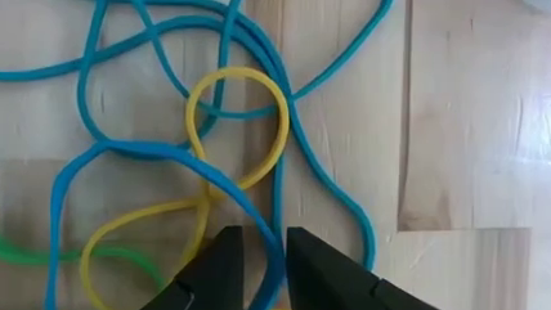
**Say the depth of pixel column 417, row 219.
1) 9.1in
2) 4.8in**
2) 4.8in

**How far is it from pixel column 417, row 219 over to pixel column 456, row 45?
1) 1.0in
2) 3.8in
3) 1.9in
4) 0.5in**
3) 1.9in

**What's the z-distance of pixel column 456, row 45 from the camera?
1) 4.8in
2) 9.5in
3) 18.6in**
1) 4.8in

